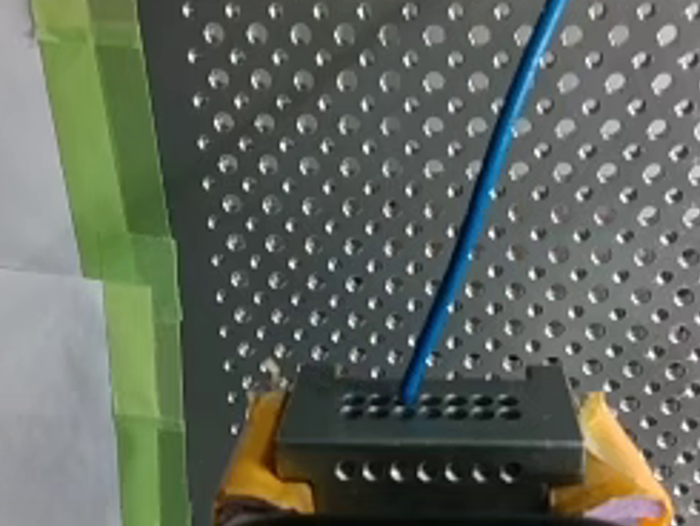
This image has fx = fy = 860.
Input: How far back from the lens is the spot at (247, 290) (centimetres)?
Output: 44.4 centimetres.
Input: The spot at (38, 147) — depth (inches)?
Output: 17.3 inches.
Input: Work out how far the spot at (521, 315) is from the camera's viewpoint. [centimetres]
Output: 41.9 centimetres.
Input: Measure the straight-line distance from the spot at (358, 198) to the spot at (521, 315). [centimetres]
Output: 9.9 centimetres.
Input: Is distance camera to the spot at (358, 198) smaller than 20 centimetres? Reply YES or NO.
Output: NO.
